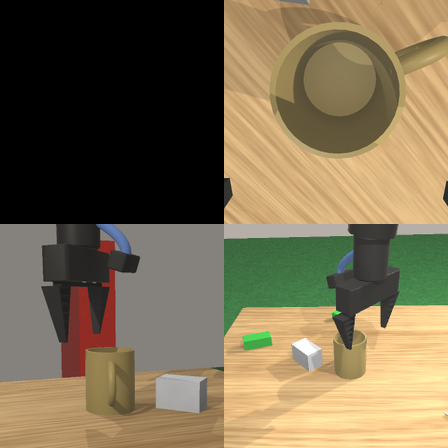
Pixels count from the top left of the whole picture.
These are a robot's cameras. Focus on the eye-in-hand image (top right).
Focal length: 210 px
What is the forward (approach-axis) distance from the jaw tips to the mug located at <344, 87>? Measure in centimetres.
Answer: 9.2 cm
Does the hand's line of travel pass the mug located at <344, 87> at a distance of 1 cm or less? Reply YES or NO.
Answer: NO
